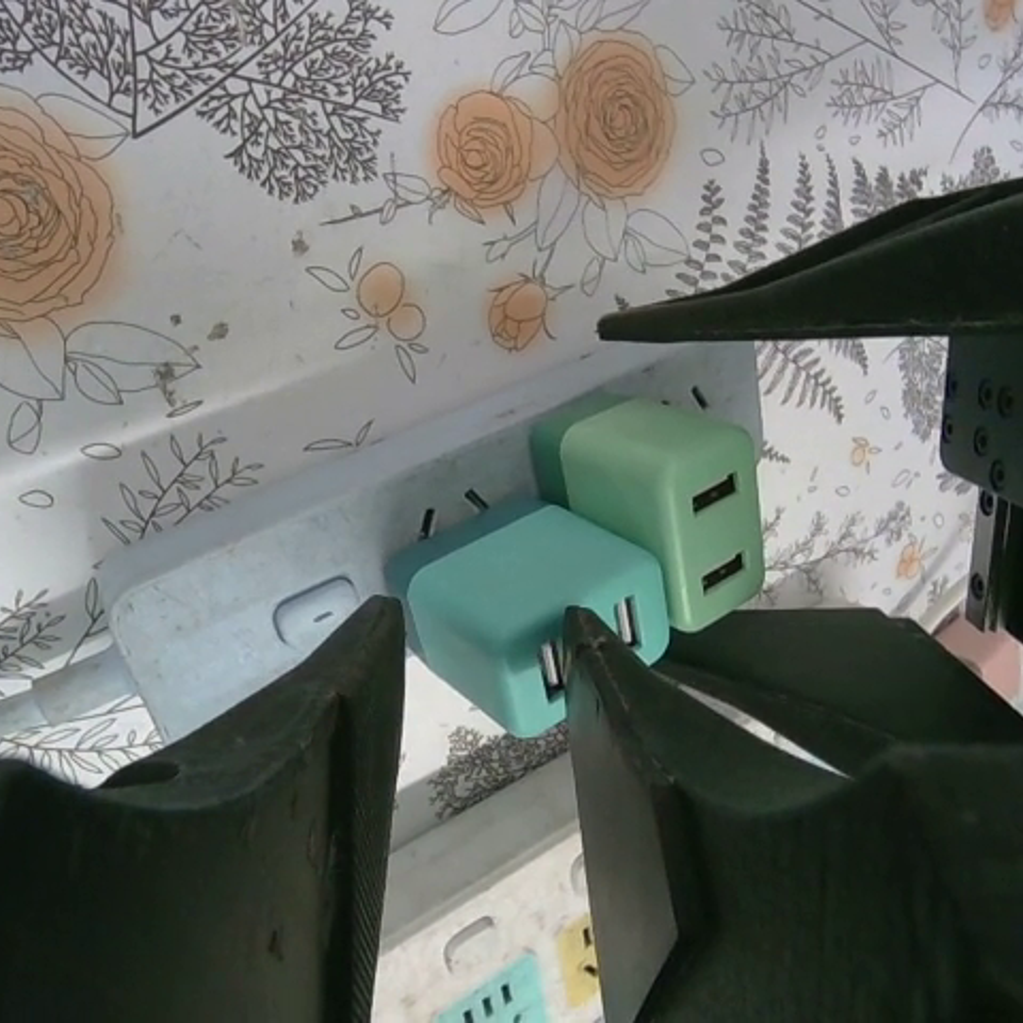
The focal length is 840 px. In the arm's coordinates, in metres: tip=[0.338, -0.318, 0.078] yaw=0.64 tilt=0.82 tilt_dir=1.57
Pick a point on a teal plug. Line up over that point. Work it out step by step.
Teal plug: at (493, 587)
Spot straight below the gripper: (461, 607)
Offset right in the image ≈ 0.008 m
Offset up in the image ≈ 0.001 m
Image right, in the arm's axes = (cos(yaw), sin(yaw)) = (cos(0.64), sin(0.64)) = (0.802, 0.597)
Image up, in the arm's axes = (-sin(yaw), cos(yaw)) = (-0.597, 0.802)
Move = offset right · image right + offset up · image up = 0.008 · (0.802, 0.597) + 0.001 · (-0.597, 0.802) = (0.006, 0.006) m
Goal = tip + move = (0.338, -0.318) + (0.006, 0.006) = (0.344, -0.312) m
Length of the move = √(0.006² + 0.006²) = 0.008 m
Lined up before moving (within 0.02 m)? 0.008 < 0.02, so yes
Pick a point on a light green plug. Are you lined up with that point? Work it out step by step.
Light green plug: at (653, 504)
Spot straight below the gripper: (461, 607)
Offset right in the image ≈ 0.036 m
Offset up in the image ≈ 0.017 m
Image right, in the arm's axes = (cos(yaw), sin(yaw)) = (cos(0.64), sin(0.64)) = (0.802, 0.597)
Image up, in the arm's axes = (-sin(yaw), cos(yaw)) = (-0.597, 0.802)
Move = offset right · image right + offset up · image up = 0.036 · (0.802, 0.597) + 0.017 · (-0.597, 0.802) = (0.019, 0.035) m
Goal = tip + move = (0.338, -0.318) + (0.019, 0.035) = (0.357, -0.283) m
Length of the move = √(0.019² + 0.035²) = 0.040 m
Lined up (within 0.02 m)? 0.040 ≥ 0.02, so no
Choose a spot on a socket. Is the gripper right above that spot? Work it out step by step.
Socket: at (248, 608)
Spot straight below the gripper: (461, 607)
Offset right in the image ≈ -0.031 m
Offset up in the image ≈ -0.005 m
Image right, in the arm's axes = (cos(yaw), sin(yaw)) = (cos(0.64), sin(0.64)) = (0.802, 0.597)
Image up, in the arm's axes = (-sin(yaw), cos(yaw)) = (-0.597, 0.802)
Move = offset right · image right + offset up · image up = -0.031 · (0.802, 0.597) + (-0.005) · (-0.597, 0.802) = (-0.022, -0.023) m
Goal = tip + move = (0.338, -0.318) + (-0.022, -0.023) = (0.316, -0.341) m
Length of the move = √((-0.022)² + (-0.023)²) = 0.032 m
Lined up (within 0.02 m)? 0.032 ≥ 0.02, so no
